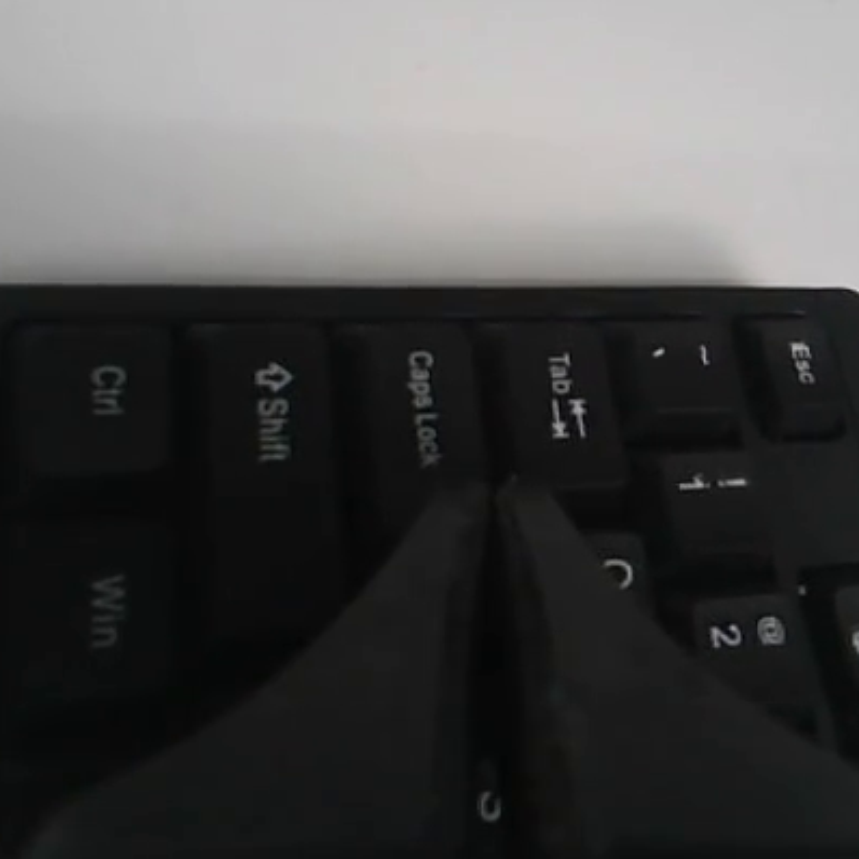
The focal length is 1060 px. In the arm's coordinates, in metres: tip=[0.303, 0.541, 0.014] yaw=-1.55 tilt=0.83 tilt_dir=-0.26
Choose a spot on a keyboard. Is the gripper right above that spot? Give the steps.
Keyboard: at (119, 497)
Going straight down, the gripper lands at: (432, 640)
Gap right in the picture ≈ -0.042 m
Gap up in the picture ≈ 0.011 m
Picture right, in the arm's axes = (cos(yaw), sin(yaw)) = (cos(-1.55), sin(-1.55)) = (0.021, -1.000)
Picture up, in the arm's axes = (-sin(yaw), cos(yaw)) = (1.000, 0.021)
Move = gap right × picture right + gap up × picture up = -0.042 × (0.021, -1.000) + 0.011 × (1.000, 0.021) = (0.010, 0.042) m
Target = tip + move = (0.303, 0.541) + (0.010, 0.042) = (0.313, 0.583) m
Length of the move = √(0.010² + 0.042²) = 0.043 m
Lined up (within 0.02 m)? 0.043 ≥ 0.02, so no
